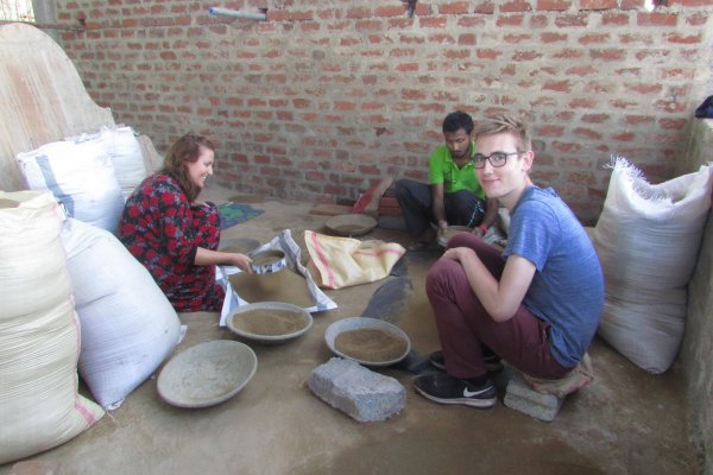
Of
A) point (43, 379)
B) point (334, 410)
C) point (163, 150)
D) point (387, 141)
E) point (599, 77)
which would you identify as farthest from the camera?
point (163, 150)

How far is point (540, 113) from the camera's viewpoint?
3428 millimetres

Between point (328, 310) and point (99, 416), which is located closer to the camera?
point (99, 416)

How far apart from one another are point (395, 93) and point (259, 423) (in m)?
2.81

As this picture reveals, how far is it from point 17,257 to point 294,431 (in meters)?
1.09

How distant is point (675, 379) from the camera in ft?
6.84

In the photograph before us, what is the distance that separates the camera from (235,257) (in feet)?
7.98

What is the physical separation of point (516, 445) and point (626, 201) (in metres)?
1.18

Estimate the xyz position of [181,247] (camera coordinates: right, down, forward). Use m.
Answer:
(-0.82, 0.05, 2.32)

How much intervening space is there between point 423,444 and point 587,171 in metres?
2.43

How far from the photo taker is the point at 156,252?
2400 mm

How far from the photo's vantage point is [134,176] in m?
3.06

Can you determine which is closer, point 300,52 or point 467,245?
point 467,245

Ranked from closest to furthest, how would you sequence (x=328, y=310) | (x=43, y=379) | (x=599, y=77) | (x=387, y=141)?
(x=43, y=379) → (x=328, y=310) → (x=599, y=77) → (x=387, y=141)

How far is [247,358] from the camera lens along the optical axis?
82.4 inches

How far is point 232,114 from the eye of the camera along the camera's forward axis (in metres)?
4.73

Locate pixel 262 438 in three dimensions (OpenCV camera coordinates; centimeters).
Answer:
(-34, 73, 180)

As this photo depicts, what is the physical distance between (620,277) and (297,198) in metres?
3.06

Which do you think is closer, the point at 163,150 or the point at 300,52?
the point at 300,52

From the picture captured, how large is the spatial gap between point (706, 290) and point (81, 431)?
2.40m

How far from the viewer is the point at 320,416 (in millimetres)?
1909

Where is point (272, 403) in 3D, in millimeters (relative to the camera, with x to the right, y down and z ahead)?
(-332, 657, 1976)

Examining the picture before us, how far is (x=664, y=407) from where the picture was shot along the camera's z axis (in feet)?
6.37
